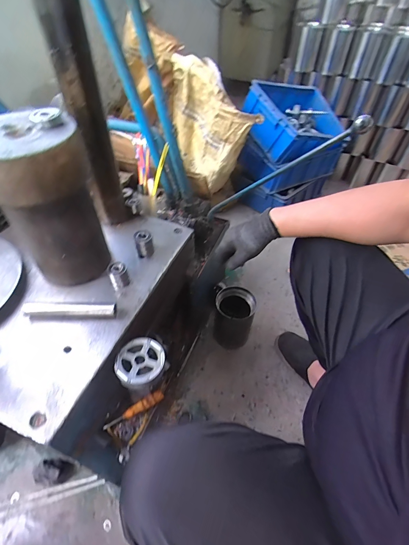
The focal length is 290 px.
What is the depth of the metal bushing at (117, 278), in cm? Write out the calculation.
Edges: (113, 262), (122, 289)
Actual size parallel to the image plane ≈ 5.3 cm
Size in pixels = √((122 - 113)² + (289 - 262)²) = 28 px
Depth = focal length × actual size / size in pixels = 290 × 5.3 / 28 = 54.9 cm
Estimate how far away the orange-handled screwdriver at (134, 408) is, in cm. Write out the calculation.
Edges: (103, 430), (162, 391)
Actual size parallel to the image plane ≈ 18.6 cm
Size in pixels = √((162 - 103)² + (430 - 391)²) = 71 px
Depth = focal length × actual size / size in pixels = 290 × 18.6 / 71 = 76.0 cm
